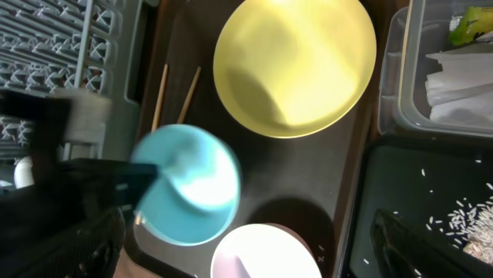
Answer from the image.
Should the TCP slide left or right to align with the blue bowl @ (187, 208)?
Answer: left
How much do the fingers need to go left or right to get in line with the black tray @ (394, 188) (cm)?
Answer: right by 15.4 centimetres
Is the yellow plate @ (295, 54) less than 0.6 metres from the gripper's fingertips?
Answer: yes
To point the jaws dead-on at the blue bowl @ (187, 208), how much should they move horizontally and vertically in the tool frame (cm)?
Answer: left by 6.9 centimetres, down by 12.9 centimetres
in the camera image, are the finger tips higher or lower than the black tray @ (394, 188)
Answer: lower
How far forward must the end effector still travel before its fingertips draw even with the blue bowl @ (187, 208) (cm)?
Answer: 16.4 centimetres
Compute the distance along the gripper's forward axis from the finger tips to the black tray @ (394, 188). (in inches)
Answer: 5.5 inches
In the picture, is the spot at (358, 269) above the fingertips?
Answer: no
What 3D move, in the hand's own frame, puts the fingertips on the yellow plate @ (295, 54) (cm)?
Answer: right by 6.0 centimetres, up by 3.8 centimetres, forward by 24.3 centimetres
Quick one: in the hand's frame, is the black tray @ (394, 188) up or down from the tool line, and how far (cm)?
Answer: down by 8.2 centimetres
